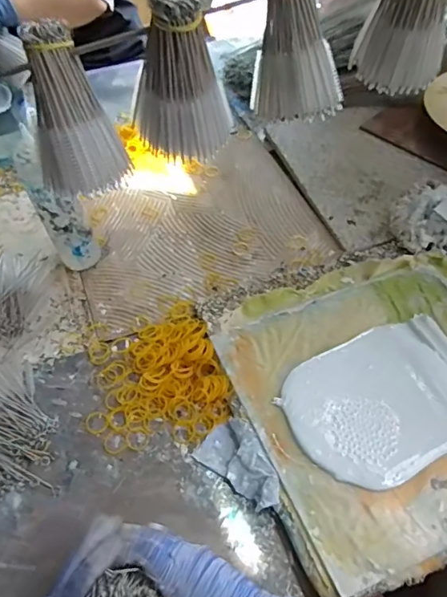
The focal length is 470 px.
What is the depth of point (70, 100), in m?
0.358
